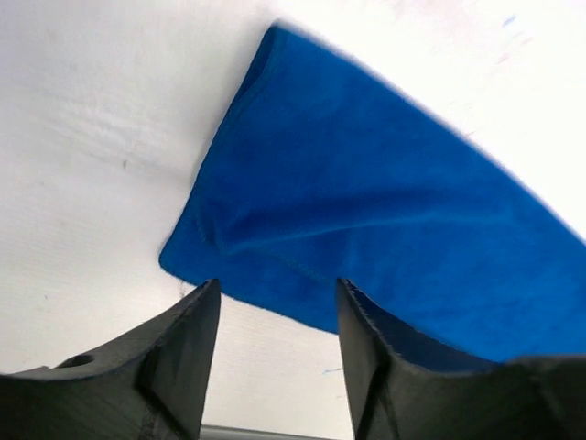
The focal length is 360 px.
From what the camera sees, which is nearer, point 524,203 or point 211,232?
point 211,232

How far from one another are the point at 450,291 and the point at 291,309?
0.126m

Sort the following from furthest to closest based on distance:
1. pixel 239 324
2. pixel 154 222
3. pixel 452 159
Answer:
pixel 239 324 → pixel 452 159 → pixel 154 222

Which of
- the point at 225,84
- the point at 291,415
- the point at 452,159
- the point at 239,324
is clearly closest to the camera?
the point at 225,84

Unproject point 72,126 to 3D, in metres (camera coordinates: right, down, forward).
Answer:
(-0.109, -0.046, 0.170)

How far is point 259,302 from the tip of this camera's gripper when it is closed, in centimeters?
9.8

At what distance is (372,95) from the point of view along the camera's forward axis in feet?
0.639

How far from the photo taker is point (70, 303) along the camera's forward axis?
21.1 centimetres

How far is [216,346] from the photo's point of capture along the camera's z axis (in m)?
0.252

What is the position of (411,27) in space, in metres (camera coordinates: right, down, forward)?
(0.059, -0.102, 0.184)

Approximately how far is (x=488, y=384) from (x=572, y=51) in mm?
255

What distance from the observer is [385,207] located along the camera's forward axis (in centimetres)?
22.5

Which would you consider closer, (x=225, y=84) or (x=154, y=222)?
(x=225, y=84)

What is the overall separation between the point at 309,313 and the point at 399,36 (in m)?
0.182

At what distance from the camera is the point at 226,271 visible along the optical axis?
0.728ft

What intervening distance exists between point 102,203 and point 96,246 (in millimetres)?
27

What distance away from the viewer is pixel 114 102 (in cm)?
16.9

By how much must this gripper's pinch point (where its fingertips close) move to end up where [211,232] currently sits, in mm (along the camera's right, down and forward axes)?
(-43, -19, 59)

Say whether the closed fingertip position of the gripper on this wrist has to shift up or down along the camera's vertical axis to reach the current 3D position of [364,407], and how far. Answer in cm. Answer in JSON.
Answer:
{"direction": "down", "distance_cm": 2.1}

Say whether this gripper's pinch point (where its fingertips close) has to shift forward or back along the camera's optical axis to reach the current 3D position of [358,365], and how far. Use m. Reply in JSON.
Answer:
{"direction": "back", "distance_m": 0.054}

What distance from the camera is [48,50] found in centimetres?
15.4

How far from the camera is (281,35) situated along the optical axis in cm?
17.0

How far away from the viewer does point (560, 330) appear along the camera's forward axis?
334 millimetres

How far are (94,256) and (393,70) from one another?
0.196 meters

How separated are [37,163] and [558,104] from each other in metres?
0.303

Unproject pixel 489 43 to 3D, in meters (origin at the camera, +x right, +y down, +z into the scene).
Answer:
(0.107, -0.100, 0.198)
